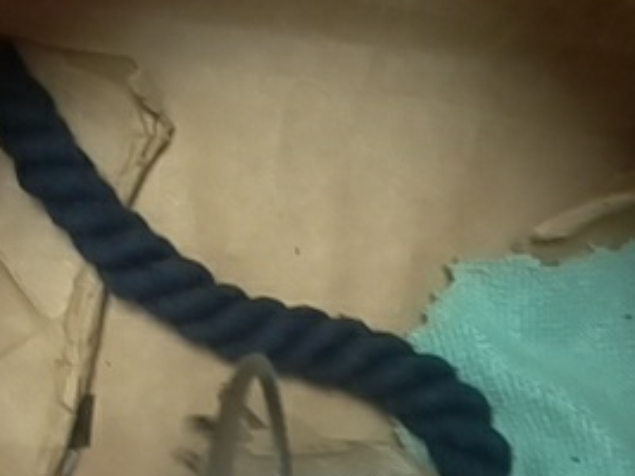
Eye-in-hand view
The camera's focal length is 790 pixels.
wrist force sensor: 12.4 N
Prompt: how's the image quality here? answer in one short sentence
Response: the image is a bit soft and blurry, with darker shading along the top.

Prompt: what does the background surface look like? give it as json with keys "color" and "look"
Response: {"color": "tan", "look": "creased, like brown paper or cardboard"}

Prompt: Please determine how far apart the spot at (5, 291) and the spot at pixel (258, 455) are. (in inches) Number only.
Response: 3.0

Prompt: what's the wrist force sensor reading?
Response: 12.4 N

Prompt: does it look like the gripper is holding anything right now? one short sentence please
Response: nothing is clearly being held in the gripper in this view.

